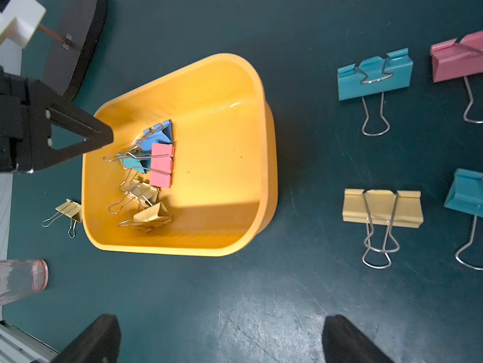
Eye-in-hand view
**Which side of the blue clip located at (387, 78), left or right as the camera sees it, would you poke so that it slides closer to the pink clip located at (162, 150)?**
right

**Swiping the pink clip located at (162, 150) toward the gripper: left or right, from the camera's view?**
right

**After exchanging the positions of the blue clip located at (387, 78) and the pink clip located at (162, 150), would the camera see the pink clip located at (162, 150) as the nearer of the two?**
yes

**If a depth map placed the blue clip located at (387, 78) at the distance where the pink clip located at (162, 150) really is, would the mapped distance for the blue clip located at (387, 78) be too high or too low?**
too high

